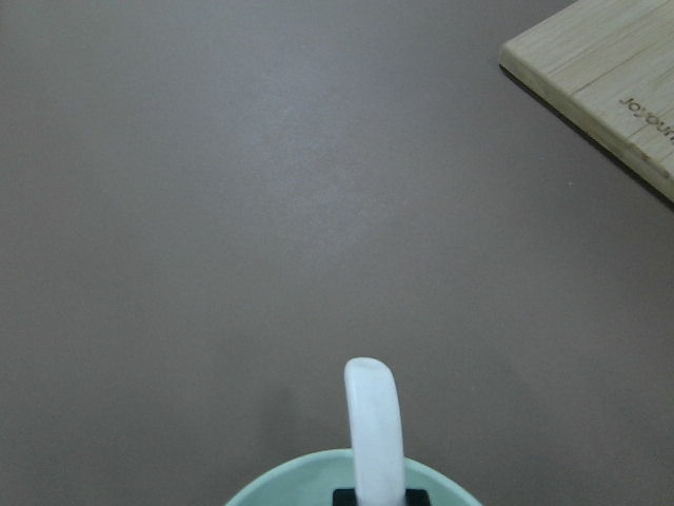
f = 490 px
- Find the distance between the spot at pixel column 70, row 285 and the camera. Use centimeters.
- About 29.8 cm
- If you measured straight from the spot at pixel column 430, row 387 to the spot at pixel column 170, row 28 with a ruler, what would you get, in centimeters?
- About 34.8 cm
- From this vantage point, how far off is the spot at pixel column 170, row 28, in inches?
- About 15.8 in
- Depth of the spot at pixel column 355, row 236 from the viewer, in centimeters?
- About 29.6 cm
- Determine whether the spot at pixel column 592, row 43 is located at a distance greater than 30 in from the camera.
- No
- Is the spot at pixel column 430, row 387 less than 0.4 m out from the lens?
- Yes
